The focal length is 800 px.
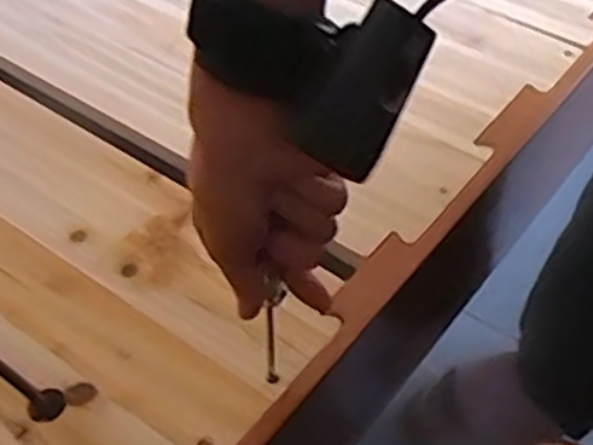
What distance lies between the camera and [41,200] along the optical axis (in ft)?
2.025

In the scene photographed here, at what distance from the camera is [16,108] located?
2.241 ft

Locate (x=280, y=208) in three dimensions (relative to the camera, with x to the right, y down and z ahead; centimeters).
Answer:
(-0.7, -0.6, 38.6)

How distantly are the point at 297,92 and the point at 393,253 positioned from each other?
25.1 centimetres

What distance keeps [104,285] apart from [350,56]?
29.9cm

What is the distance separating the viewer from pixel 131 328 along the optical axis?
0.535 meters

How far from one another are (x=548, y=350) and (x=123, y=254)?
491 millimetres

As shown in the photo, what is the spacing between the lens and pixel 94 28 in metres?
0.776

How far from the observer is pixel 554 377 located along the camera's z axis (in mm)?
842

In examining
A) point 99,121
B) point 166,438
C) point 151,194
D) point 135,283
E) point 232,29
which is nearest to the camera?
point 232,29

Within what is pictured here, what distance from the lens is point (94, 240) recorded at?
589 millimetres

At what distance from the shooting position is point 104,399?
19.67 inches

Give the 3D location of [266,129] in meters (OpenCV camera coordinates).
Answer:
(-0.013, -0.040, 0.347)

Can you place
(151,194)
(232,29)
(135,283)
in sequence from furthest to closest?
(151,194)
(135,283)
(232,29)

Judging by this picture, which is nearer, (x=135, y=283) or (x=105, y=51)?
(x=135, y=283)

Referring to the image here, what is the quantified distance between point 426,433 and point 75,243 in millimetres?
467

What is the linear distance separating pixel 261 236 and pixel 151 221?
22.8 centimetres

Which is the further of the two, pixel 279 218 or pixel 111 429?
pixel 111 429

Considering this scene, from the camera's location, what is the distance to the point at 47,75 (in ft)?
2.381

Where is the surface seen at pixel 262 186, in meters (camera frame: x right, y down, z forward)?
(-0.016, -0.016, 0.374)

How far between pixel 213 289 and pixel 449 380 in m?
0.429

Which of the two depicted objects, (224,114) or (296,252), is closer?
(224,114)

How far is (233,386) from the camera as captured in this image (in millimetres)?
495
